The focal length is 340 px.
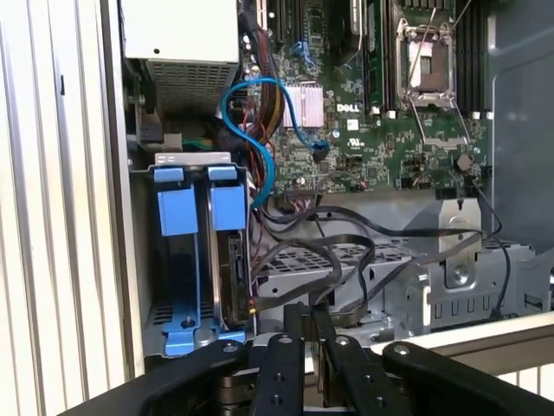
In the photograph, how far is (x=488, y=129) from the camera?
433mm

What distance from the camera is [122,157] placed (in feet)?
0.60

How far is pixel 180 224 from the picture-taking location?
0.20m

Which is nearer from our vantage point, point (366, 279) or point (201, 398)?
point (201, 398)

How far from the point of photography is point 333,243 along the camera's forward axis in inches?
14.29

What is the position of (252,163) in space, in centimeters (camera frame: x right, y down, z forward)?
(-2.0, -4.1, 28.5)

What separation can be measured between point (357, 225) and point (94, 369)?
31.2 cm

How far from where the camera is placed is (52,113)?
0.31 m

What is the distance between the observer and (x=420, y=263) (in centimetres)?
27.7

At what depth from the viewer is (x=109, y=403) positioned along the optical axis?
81 mm

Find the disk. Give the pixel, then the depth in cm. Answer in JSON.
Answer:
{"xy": [236, 270], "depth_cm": 21.9}

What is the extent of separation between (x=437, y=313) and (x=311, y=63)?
11.01 inches

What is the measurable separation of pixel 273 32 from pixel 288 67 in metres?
0.04

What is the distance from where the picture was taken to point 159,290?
1.061 ft

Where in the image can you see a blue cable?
[269, 175]

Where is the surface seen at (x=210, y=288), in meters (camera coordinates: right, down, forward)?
(-0.044, 0.051, 0.230)

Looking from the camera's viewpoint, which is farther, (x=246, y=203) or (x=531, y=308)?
(x=531, y=308)

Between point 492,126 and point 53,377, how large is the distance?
564 millimetres

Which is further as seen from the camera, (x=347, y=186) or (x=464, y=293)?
(x=347, y=186)
